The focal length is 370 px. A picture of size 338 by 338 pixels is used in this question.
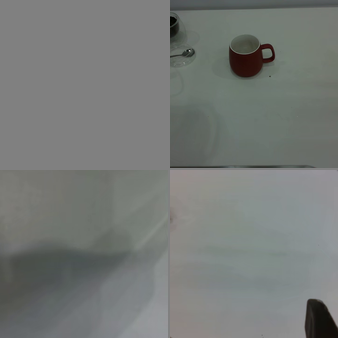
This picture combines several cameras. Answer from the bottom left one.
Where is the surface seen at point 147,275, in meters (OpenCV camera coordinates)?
(0.026, 0.009, 0.150)

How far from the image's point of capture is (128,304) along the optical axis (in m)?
0.144

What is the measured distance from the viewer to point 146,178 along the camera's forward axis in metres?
0.133

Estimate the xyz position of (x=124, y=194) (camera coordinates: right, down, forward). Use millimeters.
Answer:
(14, -20, 126)

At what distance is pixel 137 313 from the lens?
15.1 cm

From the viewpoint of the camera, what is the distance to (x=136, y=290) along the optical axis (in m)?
0.146

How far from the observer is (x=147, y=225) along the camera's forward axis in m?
0.141

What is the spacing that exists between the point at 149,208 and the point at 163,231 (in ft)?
0.054

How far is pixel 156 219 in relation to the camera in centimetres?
14.5

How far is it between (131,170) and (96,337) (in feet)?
0.194

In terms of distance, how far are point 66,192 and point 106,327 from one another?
55 mm

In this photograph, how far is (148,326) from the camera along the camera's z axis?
161 mm

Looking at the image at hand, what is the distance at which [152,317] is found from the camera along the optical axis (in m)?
0.162

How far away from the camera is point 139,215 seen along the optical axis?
5.35 inches

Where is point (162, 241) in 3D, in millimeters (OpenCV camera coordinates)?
(33, -5, 153)
